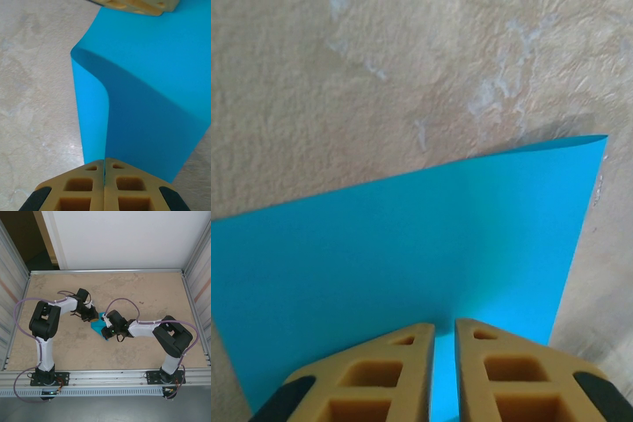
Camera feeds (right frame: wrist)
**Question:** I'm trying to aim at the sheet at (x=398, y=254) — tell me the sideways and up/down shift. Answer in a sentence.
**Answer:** Move 0.9cm to the left and 3.2cm up to align with the sheet at (x=398, y=254).

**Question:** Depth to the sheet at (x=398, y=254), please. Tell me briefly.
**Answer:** Somewhere near 7.2cm.

